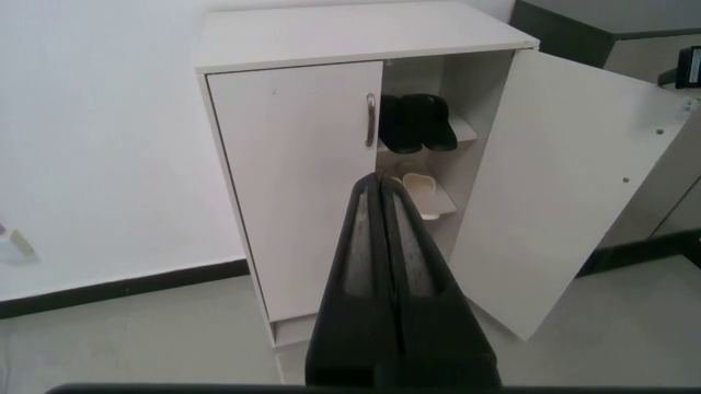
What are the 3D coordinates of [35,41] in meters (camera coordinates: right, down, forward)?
(-0.489, -0.247, 0.558)

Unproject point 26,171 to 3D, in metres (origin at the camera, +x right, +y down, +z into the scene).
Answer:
(-0.619, -0.054, 0.686)

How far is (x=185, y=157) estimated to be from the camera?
0.744m

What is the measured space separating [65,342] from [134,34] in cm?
77.1

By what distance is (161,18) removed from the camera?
0.579 meters

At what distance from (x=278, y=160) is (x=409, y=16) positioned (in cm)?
31.5

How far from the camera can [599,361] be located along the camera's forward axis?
0.913 metres

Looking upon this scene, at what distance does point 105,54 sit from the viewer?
0.591 meters

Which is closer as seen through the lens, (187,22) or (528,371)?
(187,22)

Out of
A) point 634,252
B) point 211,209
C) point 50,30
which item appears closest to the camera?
point 50,30

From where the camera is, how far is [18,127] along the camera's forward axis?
2.075 ft

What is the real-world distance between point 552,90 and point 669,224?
0.866m

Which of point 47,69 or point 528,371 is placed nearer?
point 47,69

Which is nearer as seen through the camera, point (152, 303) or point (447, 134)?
point (447, 134)

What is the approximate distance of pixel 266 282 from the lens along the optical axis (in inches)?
27.18

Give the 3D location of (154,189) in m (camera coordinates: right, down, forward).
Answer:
(-0.423, -0.021, 0.779)

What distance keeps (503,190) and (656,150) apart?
231 mm

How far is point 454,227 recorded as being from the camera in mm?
808

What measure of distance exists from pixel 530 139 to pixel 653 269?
0.901 meters

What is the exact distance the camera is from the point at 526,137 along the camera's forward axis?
0.568m

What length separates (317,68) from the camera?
43.5 centimetres

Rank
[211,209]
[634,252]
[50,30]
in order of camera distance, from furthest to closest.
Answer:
[634,252] > [211,209] > [50,30]

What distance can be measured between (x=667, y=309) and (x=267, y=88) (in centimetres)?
125.2
